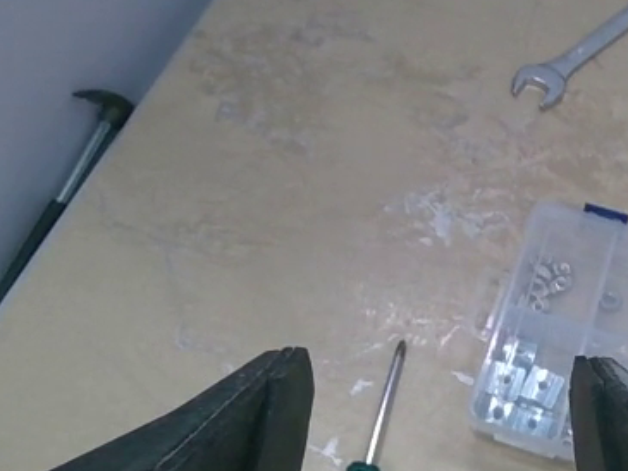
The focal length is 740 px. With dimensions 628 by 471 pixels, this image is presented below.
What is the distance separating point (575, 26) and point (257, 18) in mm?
232

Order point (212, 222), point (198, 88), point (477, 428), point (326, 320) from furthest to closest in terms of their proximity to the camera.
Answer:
point (198, 88) > point (212, 222) > point (326, 320) > point (477, 428)

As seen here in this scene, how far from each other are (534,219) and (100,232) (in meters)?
0.267

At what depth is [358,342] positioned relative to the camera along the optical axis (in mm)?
431

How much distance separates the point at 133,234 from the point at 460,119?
0.220m

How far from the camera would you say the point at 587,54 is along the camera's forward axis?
1.631ft

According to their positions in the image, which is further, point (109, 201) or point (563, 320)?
point (109, 201)

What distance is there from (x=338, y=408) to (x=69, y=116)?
0.272 metres

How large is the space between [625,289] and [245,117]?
27.7 cm

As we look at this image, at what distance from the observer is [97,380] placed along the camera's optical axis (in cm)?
44.9

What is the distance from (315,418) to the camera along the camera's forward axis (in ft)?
1.362

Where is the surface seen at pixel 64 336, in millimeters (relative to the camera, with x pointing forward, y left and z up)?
(466, 139, -59)

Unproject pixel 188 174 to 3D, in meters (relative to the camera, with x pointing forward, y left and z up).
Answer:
(0.505, 0.077, 0.039)

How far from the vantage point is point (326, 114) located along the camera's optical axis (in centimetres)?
51.1

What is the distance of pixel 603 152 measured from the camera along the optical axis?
0.463 m

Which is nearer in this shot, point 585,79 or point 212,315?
point 212,315

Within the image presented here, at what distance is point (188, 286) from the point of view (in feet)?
1.532

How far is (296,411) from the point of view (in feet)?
0.463

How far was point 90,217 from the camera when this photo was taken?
502 mm

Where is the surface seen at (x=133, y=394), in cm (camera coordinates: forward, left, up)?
(44.1, 9.7, -8.9)

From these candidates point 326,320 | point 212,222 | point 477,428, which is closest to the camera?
point 477,428

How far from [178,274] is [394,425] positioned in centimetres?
16.2

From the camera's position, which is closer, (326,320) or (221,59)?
(326,320)
